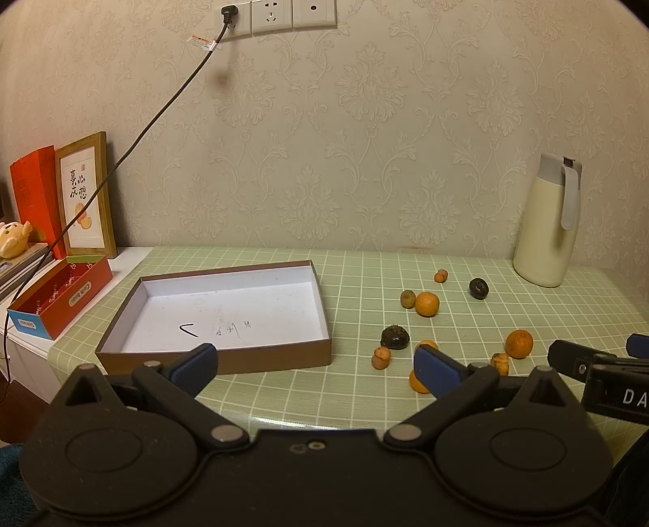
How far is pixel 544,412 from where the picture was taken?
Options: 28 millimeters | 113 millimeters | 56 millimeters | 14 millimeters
56 millimeters
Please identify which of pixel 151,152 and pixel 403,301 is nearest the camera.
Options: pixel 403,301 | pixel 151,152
pixel 403,301
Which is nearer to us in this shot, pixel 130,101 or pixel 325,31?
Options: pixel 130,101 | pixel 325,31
pixel 325,31
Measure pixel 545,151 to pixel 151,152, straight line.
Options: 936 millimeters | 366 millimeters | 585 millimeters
936 millimeters
